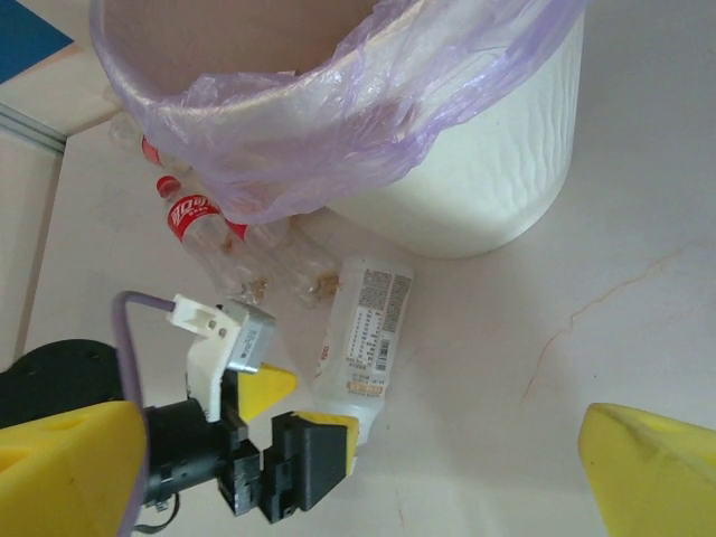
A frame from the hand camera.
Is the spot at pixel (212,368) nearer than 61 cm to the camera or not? yes
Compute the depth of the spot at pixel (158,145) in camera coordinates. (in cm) 20.2 cm
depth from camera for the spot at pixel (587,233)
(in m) 0.375 m
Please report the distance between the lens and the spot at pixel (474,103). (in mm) 151 mm
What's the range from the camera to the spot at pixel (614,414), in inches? 3.3 in
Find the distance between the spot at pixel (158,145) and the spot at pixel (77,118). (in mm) 771 mm
